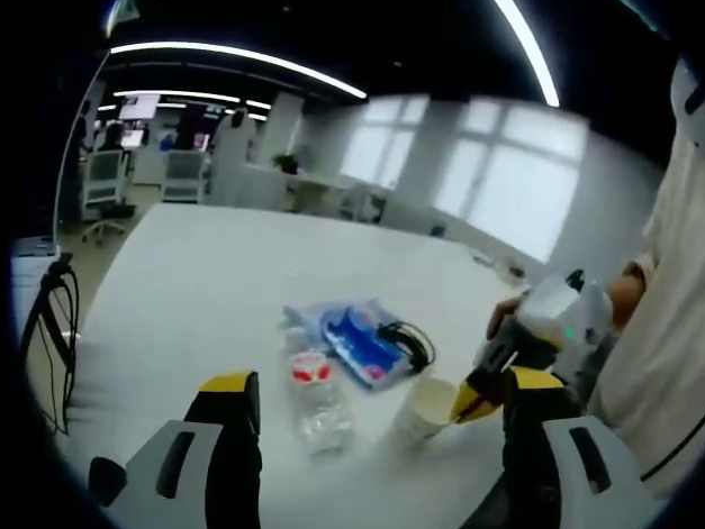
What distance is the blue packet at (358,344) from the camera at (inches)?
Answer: Roughly 14.8 in.
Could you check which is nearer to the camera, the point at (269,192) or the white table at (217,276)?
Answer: The white table at (217,276) is in front.
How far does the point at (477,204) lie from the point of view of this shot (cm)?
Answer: Roughly 244.2 cm from the viewpoint.
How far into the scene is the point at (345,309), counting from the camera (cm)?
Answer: About 42.4 cm.
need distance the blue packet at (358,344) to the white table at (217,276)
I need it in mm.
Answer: They're about 331 mm apart.
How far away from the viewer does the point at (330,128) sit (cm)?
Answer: 490.8 cm, roughly.
